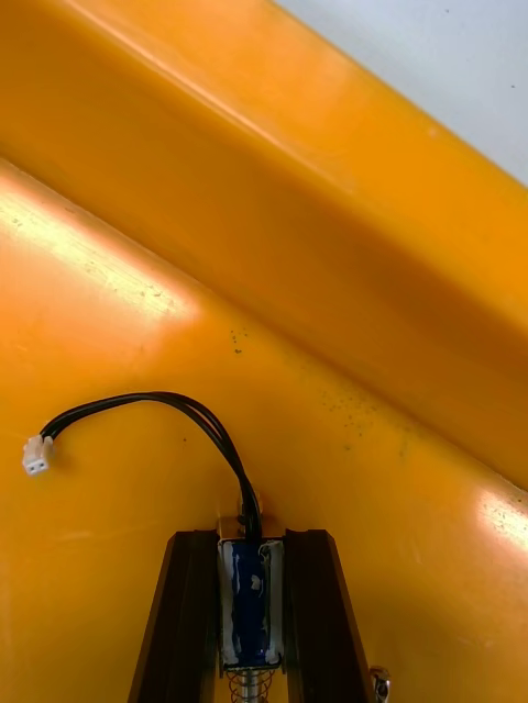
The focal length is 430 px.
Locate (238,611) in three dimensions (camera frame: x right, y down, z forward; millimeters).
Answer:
(-3, 59, 93)

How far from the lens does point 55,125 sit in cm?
7.0

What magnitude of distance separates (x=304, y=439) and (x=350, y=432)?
0.013 m

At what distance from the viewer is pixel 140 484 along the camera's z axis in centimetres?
10.5

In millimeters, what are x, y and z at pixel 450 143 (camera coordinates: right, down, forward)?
(22, -22, 49)

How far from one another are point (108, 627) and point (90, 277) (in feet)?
0.276

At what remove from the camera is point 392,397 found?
10.8 cm

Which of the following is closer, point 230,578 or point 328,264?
point 328,264

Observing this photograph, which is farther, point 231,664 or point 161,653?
point 231,664

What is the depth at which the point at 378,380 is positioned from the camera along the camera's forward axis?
0.102m

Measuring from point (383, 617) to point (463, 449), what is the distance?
49 mm

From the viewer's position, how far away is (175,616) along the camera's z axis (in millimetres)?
76

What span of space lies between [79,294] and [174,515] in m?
0.059

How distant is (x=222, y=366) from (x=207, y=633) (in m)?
0.057

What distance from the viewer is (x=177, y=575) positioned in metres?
0.085

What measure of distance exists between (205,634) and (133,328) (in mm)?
67

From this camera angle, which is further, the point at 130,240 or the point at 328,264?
the point at 130,240

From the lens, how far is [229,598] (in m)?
0.093

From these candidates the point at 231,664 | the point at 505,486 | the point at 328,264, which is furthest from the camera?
the point at 505,486

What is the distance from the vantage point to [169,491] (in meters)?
0.106

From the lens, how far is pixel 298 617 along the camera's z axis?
75mm

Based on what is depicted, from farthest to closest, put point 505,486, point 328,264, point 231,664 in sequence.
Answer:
point 505,486, point 231,664, point 328,264

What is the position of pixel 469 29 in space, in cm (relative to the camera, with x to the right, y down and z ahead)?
(6.5, -9.4, 12.9)
